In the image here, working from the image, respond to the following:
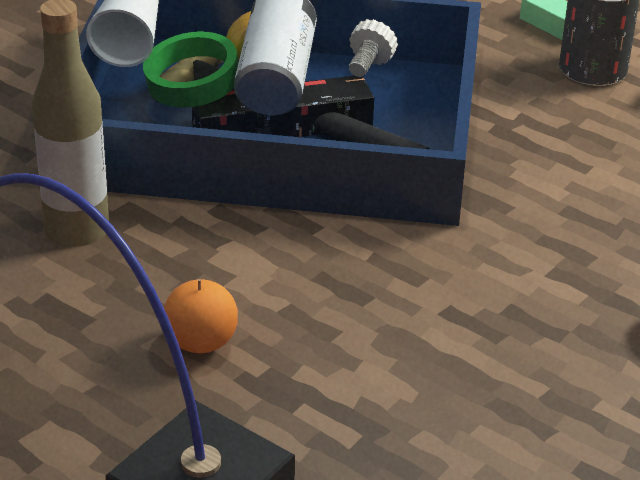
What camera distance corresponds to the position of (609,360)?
1.343 meters

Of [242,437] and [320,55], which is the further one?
[320,55]

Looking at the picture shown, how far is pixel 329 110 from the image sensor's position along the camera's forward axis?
158.7cm

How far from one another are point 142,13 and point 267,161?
0.729ft

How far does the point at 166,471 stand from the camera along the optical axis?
1.166 metres

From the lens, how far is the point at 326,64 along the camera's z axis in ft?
5.616

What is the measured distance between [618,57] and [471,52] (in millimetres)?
179

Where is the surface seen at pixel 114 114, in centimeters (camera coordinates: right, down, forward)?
(-21.0, -12.8, 162.2)

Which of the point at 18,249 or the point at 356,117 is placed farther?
the point at 356,117

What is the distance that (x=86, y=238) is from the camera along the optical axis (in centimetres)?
144.7

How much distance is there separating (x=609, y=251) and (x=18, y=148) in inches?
23.08

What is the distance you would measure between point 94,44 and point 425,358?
19.86 inches

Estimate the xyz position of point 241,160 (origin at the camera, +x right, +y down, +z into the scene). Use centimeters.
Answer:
(-7.3, -7.4, 147.7)

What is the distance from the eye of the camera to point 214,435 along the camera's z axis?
47.14 inches

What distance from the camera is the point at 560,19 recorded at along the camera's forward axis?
176.1 cm

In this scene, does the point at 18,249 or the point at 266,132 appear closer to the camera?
the point at 18,249

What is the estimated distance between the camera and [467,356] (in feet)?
4.406
